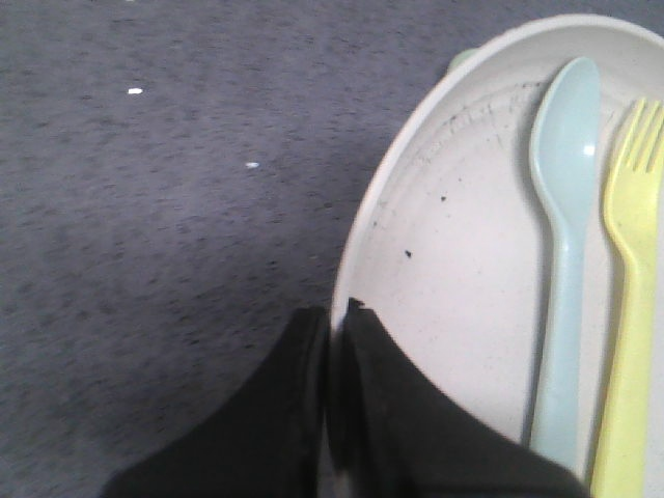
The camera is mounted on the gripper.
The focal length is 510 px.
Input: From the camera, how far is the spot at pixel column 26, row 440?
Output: About 8.2 in from the camera.
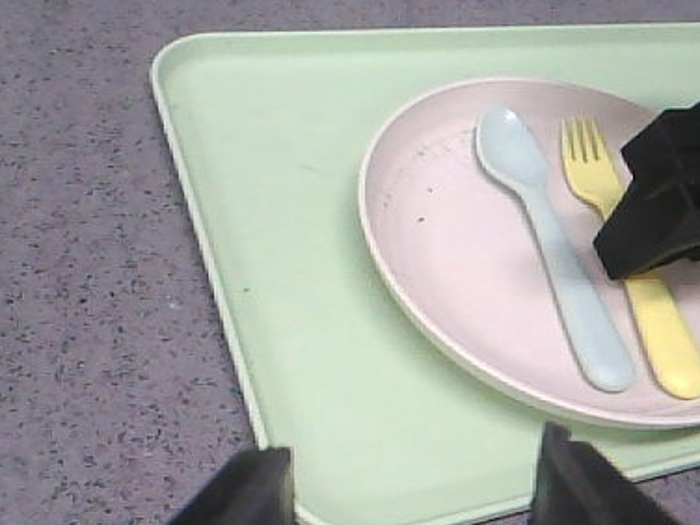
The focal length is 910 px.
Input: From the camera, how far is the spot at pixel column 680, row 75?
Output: About 20.6 in from the camera.
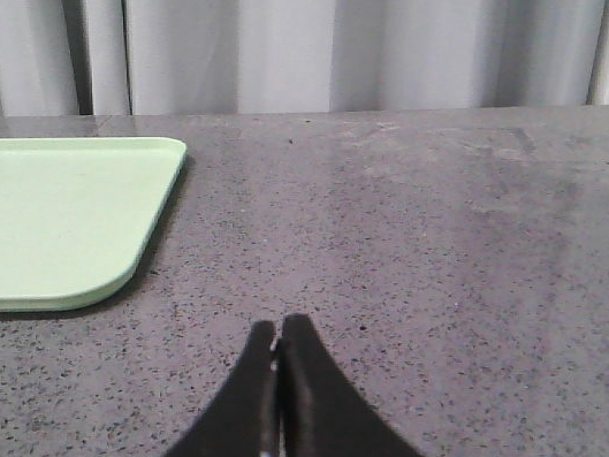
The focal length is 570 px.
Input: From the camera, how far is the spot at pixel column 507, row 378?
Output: About 9.8 in from the camera.
